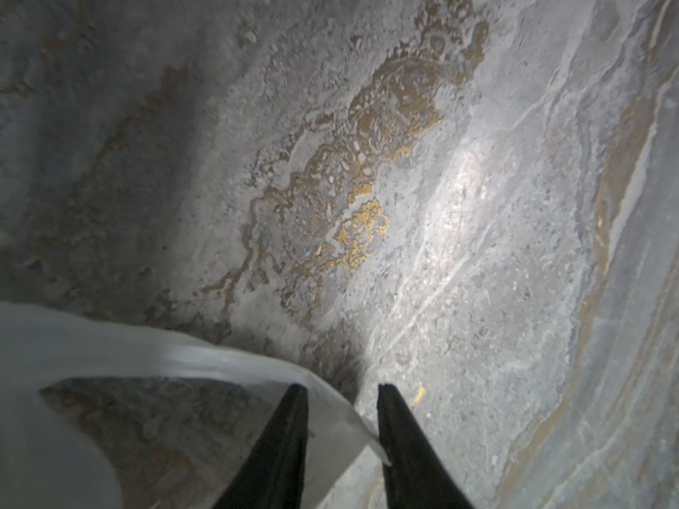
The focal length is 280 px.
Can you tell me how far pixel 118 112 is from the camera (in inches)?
3.41

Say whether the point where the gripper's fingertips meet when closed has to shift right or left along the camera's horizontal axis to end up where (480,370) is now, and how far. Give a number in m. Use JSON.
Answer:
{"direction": "right", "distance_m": 0.054}

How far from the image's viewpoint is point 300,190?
0.313 ft

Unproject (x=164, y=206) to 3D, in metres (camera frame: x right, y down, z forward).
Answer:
(-0.056, -0.015, 0.092)

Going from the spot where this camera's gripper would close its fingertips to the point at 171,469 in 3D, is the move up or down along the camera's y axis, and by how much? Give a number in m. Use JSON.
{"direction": "down", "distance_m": 0.027}

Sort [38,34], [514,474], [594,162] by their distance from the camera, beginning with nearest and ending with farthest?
[38,34] → [594,162] → [514,474]

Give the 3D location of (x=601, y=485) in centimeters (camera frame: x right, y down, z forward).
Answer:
(11.7, 9.6, 12.9)

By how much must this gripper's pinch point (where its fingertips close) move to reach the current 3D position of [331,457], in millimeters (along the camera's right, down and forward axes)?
(-5, 25, 14)

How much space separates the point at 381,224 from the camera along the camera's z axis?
100 mm

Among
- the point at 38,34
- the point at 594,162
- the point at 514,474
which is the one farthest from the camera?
the point at 514,474

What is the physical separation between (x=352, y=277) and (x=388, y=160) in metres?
0.040

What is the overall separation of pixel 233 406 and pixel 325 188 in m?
0.080

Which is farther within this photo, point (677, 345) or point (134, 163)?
point (677, 345)

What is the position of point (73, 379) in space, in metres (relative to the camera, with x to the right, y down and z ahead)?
(-0.089, 0.039, 0.099)

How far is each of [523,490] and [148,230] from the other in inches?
6.97

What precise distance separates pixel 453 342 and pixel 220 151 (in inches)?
4.14

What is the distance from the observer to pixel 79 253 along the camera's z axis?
0.093m

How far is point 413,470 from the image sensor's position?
0.063 m

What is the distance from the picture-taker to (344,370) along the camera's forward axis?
10.8 centimetres

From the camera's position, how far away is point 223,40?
0.280 ft

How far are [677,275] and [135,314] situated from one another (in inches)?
8.21

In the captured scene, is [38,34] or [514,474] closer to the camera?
[38,34]

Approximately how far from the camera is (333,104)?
9.1 centimetres

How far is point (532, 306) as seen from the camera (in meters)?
0.111

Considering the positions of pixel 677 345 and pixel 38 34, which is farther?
pixel 677 345

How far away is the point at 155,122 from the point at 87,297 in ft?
0.190

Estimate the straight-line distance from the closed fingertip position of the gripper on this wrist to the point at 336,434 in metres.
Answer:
0.021
